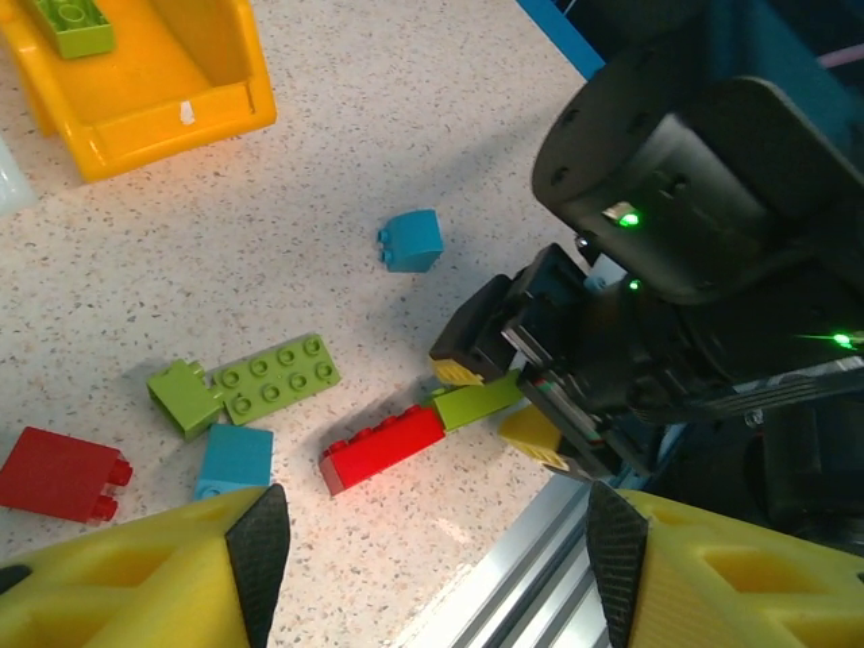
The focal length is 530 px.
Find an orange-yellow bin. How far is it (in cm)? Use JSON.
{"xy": [176, 68], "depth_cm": 35.2}
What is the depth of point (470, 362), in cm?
24.9
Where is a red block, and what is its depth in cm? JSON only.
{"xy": [58, 475], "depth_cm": 21.8}
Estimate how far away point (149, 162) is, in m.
0.296
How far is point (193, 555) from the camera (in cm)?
6.5
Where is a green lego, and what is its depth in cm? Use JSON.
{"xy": [259, 385], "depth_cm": 28.6}
